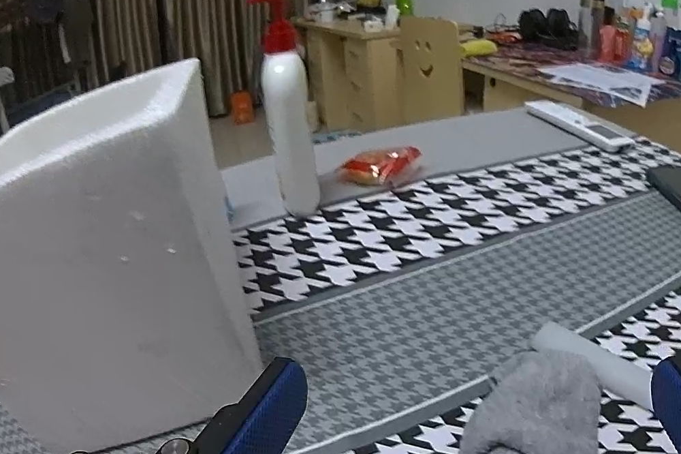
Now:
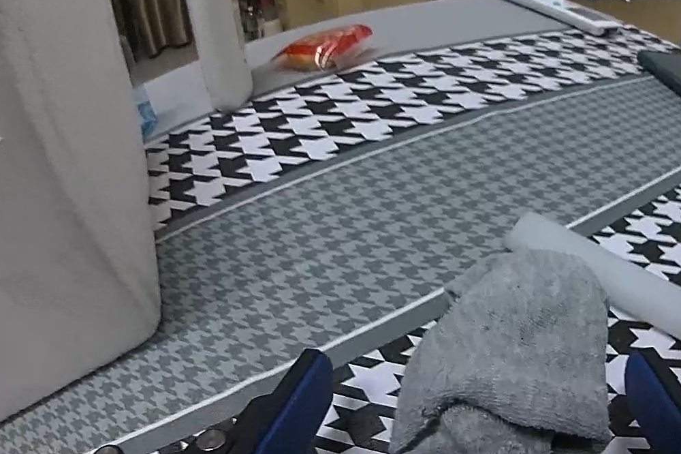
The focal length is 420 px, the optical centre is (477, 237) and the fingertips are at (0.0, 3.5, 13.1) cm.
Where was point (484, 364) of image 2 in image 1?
[516, 421]
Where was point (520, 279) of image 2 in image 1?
[540, 370]
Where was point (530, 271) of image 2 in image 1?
[548, 365]
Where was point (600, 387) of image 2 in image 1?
[593, 442]
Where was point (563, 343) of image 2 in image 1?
[568, 413]
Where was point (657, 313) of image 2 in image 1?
[639, 395]
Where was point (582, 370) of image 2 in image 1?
[581, 430]
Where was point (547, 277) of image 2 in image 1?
[559, 369]
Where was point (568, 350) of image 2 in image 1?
[571, 417]
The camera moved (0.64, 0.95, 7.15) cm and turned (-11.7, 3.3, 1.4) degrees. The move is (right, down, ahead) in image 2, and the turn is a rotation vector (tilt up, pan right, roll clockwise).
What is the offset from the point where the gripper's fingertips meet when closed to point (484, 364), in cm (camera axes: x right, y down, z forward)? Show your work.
Same point in image 1: (516, 421)
Lens distortion: too large to triangulate
Depth ≈ 10.3 cm
Right of the camera = (x - centre x) · depth / focal length = (484 - 477) · 10.3 / 420 = 0.2 cm
Down from the camera = (y - centre y) · depth / focal length = (364 - 237) · 10.3 / 420 = 3.1 cm
From the fingertips = (right, down, depth) - fingertips = (0.2, 3.1, 10.3) - (0.0, 3.5, 13.1) = (0.2, -0.4, -2.8) cm
Between the fingers? maybe
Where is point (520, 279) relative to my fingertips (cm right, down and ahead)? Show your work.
Same point in image 1: (540, 370)
Lens distortion: small
Corrected for the turn = (540, 370) rotated by (11.7, -3.3, -1.4) degrees = (515, 278)
Parallax in x = 515 - 520 = -5 px, too small to triangulate
Depth ≈ 14.0 cm
Right of the camera = (x - centre x) · depth / focal length = (520 - 477) · 14.0 / 420 = 1.4 cm
Down from the camera = (y - centre y) · depth / focal length = (279 - 237) · 14.0 / 420 = 1.4 cm
From the fingertips = (right, down, depth) - fingertips = (1.4, 1.4, 14.0) - (0.0, 3.5, 13.1) = (1.4, -2.1, 0.9) cm
Between the fingers? maybe
